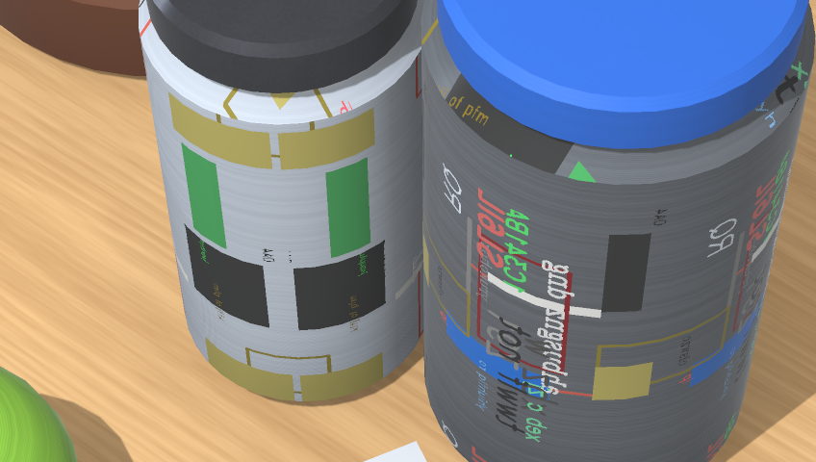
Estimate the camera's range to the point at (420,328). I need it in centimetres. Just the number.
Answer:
56.5
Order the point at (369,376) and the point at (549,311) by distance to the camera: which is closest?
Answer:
point at (549,311)
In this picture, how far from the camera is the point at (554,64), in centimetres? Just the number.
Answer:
42.9
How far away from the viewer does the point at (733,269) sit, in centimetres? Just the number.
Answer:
47.7
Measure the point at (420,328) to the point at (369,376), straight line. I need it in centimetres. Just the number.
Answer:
1.9
